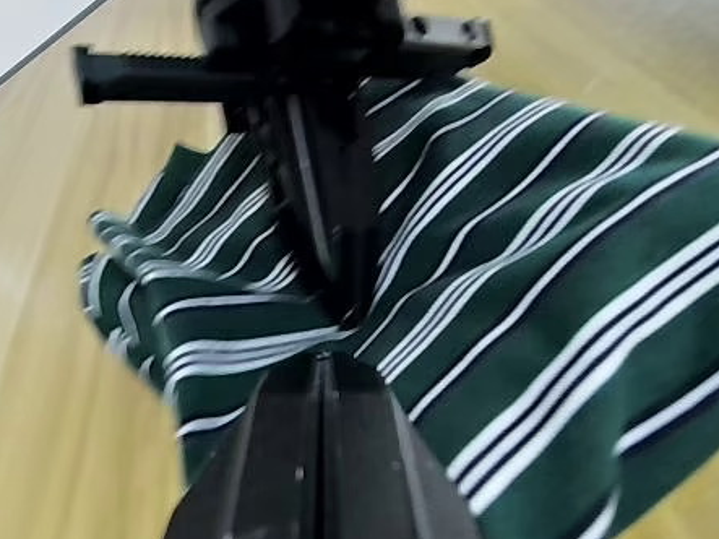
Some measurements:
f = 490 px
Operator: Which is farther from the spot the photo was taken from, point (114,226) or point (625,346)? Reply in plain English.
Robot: Of point (114,226) and point (625,346), the more remote from the camera is point (114,226).
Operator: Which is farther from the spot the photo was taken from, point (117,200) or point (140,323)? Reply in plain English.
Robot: Of point (117,200) and point (140,323), the more remote from the camera is point (117,200).
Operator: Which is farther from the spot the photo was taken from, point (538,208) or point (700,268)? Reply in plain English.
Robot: Of point (538,208) and point (700,268), the more remote from the camera is point (538,208).
